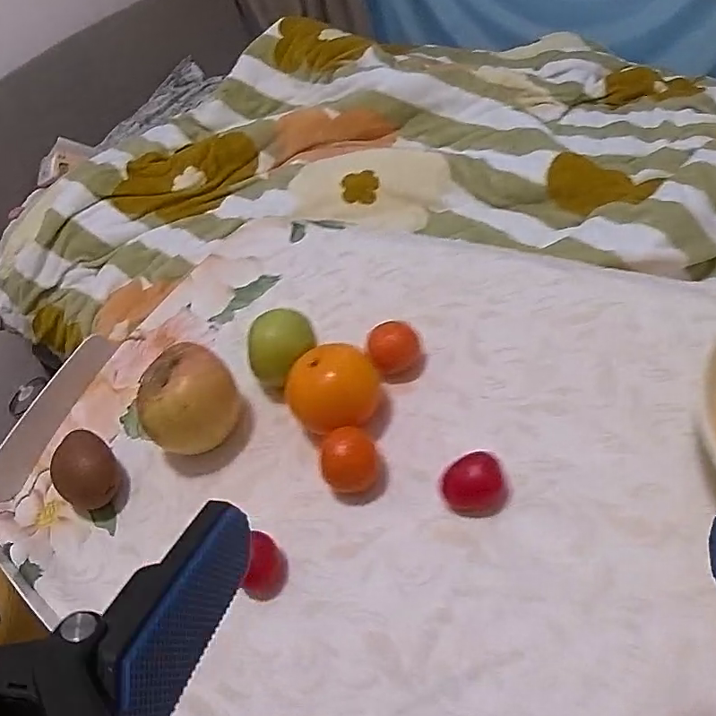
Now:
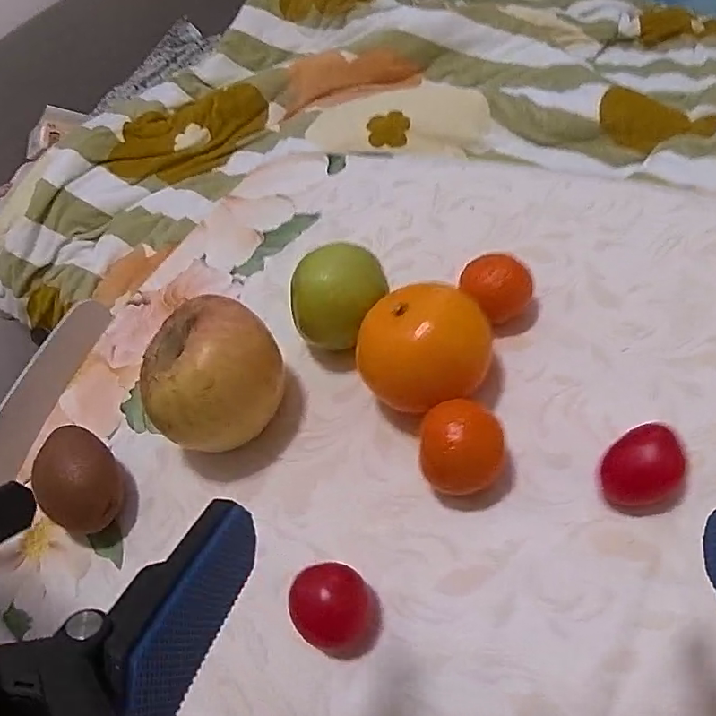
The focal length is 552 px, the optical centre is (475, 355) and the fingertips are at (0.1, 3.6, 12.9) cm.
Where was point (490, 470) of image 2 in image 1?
[365, 477]
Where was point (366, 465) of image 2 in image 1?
[290, 469]
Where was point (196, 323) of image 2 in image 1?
[178, 363]
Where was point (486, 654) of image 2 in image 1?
[352, 602]
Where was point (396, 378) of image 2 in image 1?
[309, 410]
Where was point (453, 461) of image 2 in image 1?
[338, 469]
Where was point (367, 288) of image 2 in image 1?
[300, 344]
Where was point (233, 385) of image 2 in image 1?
[202, 409]
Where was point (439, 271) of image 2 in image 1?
[357, 331]
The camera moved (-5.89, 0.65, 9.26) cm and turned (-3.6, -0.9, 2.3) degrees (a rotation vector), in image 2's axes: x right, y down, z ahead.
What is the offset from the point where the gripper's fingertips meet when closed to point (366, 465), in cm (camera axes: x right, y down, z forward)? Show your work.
Match in image 1: (290, 469)
Lens distortion: too large to triangulate
Depth ≈ 23.4 cm
Right of the camera ≈ -4.8 cm
Down from the camera ≈ 4.8 cm
Offset = (right, down, depth) − fingertips = (-4.8, 4.8, 23.4) − (0.1, 3.6, 12.9) = (-4.9, 1.2, 10.5) cm
Would closing now pinch that exact spot? no
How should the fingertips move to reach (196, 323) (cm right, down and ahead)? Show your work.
Match in image 1: (178, 363)
Lens distortion: too large to triangulate
Depth ≈ 21.7 cm
Right of the camera ≈ -12.1 cm
Down from the camera ≈ -1.4 cm
Offset = (right, down, depth) − fingertips = (-12.1, -1.4, 21.7) − (0.1, 3.6, 12.9) = (-12.2, -5.0, 8.8) cm
Would closing now pinch that exact spot? no
